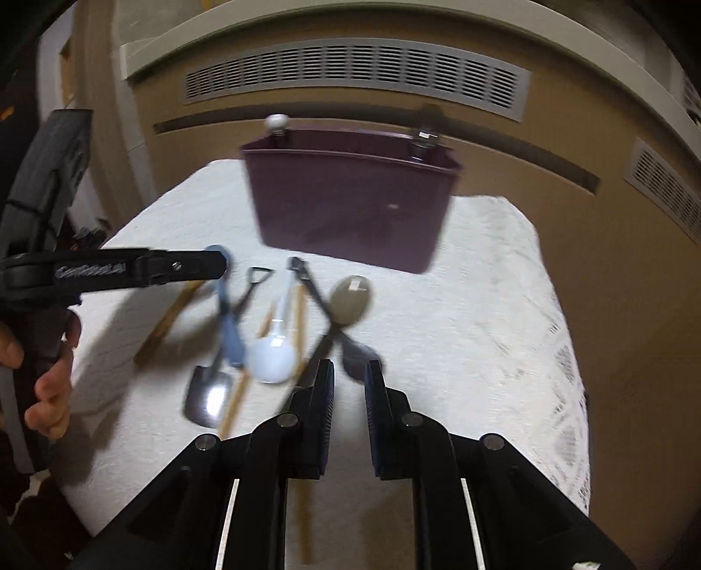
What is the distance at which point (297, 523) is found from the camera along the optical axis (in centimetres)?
11.1

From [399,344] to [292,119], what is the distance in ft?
1.252

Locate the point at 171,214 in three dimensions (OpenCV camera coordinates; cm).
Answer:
(-25.9, -12.1, 32.0)

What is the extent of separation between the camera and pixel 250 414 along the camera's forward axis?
0.509 ft

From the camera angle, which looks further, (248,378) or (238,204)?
(238,204)

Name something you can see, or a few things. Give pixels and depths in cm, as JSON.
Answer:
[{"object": "black utensil", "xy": [306, 281], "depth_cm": 23.5}, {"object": "grey-brown bowl", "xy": [351, 299], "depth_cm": 20.9}, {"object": "small metal shovel spoon", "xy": [210, 397], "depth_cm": 15.9}, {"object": "dark purple bin", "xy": [351, 205], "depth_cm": 21.0}, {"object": "white spoon", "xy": [271, 357], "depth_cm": 18.4}, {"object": "white knob", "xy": [277, 122], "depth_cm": 22.2}]

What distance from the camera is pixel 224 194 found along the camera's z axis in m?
0.349

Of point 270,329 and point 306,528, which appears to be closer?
point 306,528

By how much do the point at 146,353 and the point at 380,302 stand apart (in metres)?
0.204

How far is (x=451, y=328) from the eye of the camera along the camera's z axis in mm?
203

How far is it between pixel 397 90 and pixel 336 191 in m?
0.215

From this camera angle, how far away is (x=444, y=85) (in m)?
0.250

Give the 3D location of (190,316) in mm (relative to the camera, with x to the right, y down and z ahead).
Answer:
(-137, 17, 205)

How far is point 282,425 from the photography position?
81mm

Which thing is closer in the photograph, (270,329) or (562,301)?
(270,329)

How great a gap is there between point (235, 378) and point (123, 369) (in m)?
0.113

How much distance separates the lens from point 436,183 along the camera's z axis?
0.176m

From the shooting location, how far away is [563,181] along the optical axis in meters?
0.266
